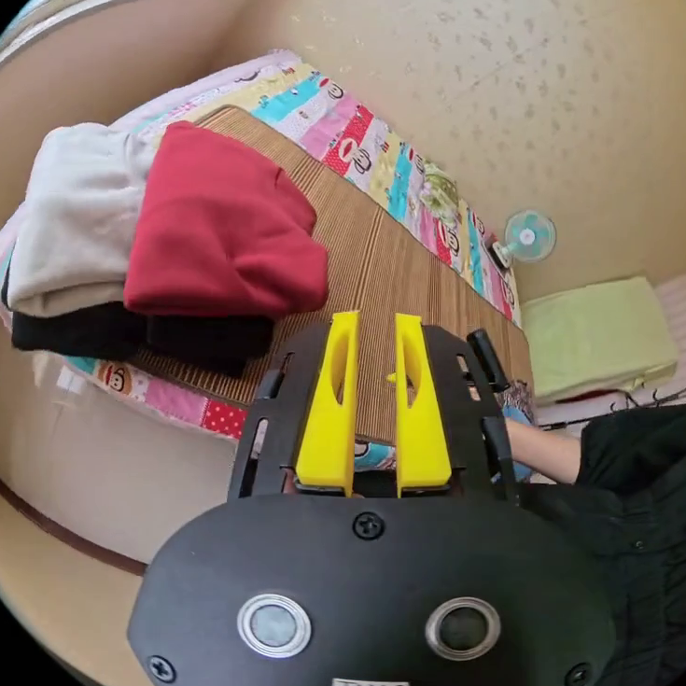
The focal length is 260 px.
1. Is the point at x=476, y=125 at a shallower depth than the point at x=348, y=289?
No
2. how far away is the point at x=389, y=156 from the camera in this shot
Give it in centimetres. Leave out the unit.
109.6
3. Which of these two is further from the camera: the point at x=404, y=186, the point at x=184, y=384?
point at x=404, y=186
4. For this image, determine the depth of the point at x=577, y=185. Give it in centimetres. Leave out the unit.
106.5
